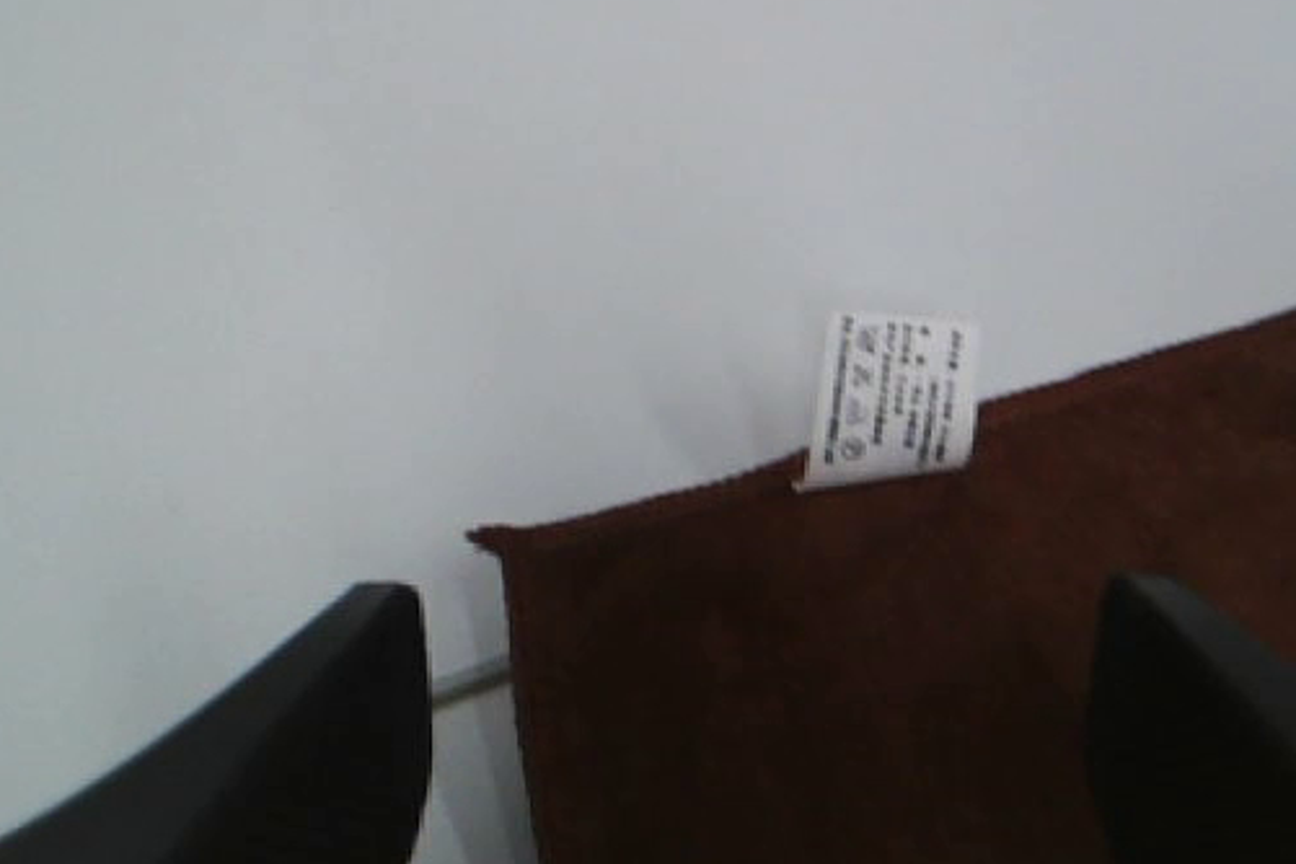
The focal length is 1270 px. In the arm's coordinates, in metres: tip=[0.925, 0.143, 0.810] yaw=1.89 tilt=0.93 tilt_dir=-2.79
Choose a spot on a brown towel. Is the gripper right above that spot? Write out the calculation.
Brown towel: pixel (800, 710)
Going straight down, the gripper lands at: (766, 856)
Error right in the picture ≈ 0.005 m
Error up in the picture ≈ 0.022 m
Picture right, in the arm's axes = (cos(yaw), sin(yaw)) = (cos(1.89), sin(1.89)) = (-0.314, 0.949)
Picture up, in the arm's axes = (-sin(yaw), cos(yaw)) = (-0.949, -0.314)
Move = error right × picture right + error up × picture up = 0.005 × (-0.314, 0.949) + 0.022 × (-0.949, -0.314) = (-0.022, -0.002) m
Target = tip + move = (0.925, 0.143) + (-0.022, -0.002) = (0.903, 0.141) m
Distance to move = √((-0.022)² + (-0.002)²) = 0.022 m
Lined up (within 0.02 m)? 0.022 ≥ 0.02, so no
